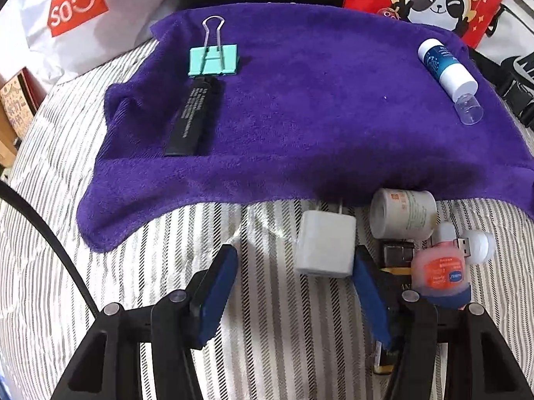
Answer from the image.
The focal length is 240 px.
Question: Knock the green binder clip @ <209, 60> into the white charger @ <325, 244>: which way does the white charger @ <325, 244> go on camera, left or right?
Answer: right

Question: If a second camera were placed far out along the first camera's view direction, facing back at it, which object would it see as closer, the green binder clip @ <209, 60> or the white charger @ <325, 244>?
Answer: the green binder clip

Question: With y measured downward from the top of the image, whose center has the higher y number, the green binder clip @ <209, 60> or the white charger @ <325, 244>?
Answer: the white charger

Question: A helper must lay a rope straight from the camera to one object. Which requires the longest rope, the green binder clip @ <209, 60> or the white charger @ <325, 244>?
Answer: the green binder clip

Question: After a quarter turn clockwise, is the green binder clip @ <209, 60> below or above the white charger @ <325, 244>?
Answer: above

